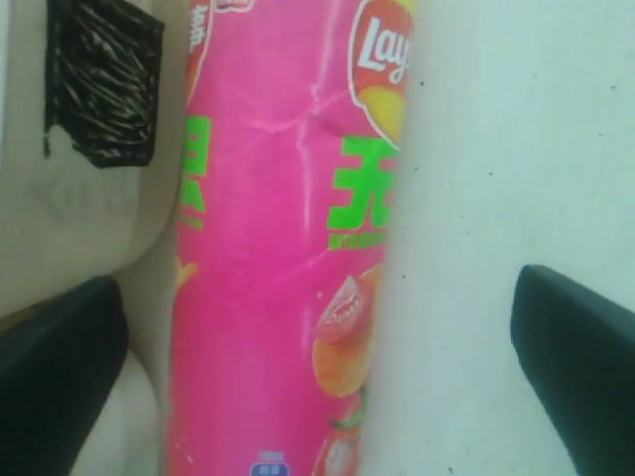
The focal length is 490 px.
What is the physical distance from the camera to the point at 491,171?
0.175 meters

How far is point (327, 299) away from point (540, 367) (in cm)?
5.4

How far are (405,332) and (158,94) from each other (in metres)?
0.127

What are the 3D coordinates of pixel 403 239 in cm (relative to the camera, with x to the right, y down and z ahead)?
(3.4, 0.9, 18.8)

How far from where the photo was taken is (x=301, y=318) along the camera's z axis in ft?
0.427

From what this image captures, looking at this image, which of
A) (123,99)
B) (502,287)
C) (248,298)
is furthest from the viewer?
(502,287)

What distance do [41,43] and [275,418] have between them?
11.4 cm

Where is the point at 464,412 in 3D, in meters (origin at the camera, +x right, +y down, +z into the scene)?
(0.056, 0.073, 0.184)

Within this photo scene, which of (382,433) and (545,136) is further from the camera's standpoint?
(382,433)

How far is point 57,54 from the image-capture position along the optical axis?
127mm

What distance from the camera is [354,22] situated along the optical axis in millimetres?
121

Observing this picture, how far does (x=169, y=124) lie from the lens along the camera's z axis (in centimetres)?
18.4

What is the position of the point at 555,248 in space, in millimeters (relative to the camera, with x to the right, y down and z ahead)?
(83, 11, 170)

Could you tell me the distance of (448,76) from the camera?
17.7 cm

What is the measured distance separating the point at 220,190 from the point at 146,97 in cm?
6.0

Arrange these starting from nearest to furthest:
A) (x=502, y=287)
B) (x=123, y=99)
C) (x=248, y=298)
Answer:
(x=248, y=298), (x=123, y=99), (x=502, y=287)

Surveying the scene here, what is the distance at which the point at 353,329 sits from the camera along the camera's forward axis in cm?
13.9

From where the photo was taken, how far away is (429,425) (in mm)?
189

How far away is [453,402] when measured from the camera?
18.5cm

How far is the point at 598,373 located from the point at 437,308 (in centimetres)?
10.3

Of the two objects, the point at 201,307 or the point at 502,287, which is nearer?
the point at 201,307

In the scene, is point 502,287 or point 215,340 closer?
point 215,340

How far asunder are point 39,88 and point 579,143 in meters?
0.163
